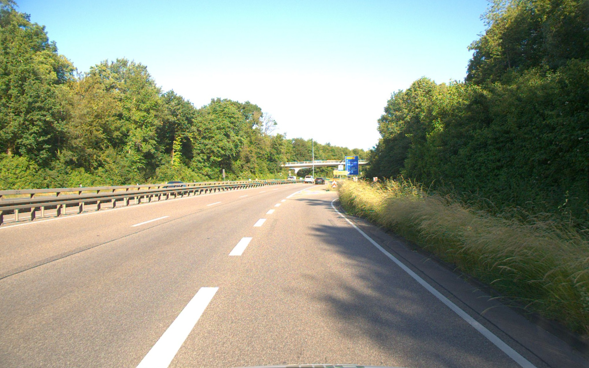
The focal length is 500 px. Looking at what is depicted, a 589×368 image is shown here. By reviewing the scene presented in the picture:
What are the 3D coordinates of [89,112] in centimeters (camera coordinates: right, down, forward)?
(-2538, -788, 5990)

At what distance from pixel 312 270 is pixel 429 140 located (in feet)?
60.6

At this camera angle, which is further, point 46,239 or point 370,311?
point 46,239

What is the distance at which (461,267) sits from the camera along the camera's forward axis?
8287 millimetres

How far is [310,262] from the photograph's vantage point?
355 inches

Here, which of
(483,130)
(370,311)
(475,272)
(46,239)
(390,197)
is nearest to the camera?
(370,311)

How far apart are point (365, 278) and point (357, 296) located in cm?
114

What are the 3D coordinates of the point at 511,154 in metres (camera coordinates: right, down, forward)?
(6.97, -0.84, 16.30)

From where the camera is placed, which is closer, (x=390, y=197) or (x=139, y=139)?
(x=390, y=197)

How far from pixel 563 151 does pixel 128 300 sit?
11.9 meters

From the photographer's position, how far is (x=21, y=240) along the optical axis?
37.7ft

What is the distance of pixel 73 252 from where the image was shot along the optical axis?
989 centimetres

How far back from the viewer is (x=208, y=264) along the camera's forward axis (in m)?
8.63

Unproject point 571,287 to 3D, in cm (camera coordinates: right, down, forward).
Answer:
(284, 106, 517)

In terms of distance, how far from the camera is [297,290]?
6.82 metres

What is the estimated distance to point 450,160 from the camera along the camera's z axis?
21.7 m

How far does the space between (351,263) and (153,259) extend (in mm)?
3666

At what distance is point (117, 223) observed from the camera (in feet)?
53.5

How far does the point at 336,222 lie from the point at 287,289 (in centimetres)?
1077

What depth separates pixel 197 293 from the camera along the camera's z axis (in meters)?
6.57

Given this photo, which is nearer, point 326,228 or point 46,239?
point 46,239

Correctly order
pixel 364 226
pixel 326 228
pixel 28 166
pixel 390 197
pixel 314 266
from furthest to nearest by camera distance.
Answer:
pixel 28 166 > pixel 364 226 > pixel 326 228 > pixel 390 197 > pixel 314 266

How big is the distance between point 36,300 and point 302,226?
10.3 metres
